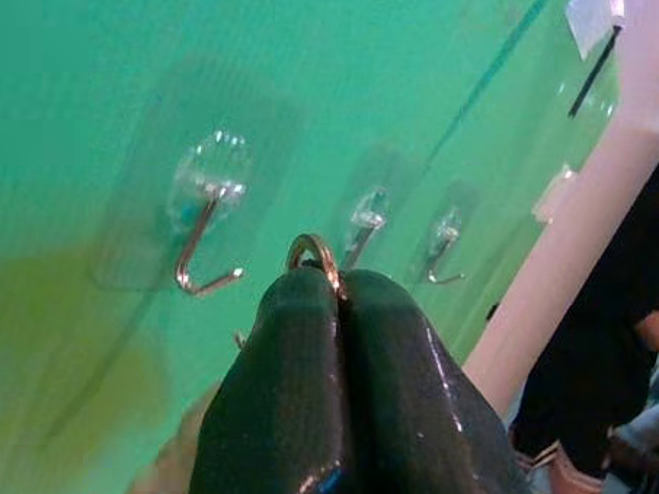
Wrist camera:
further back: the point at 182,218 or the point at 19,265	the point at 182,218
real distance the point at 221,159 to the point at 136,493	82 mm
estimated depth of the point at 170,44	118 mm
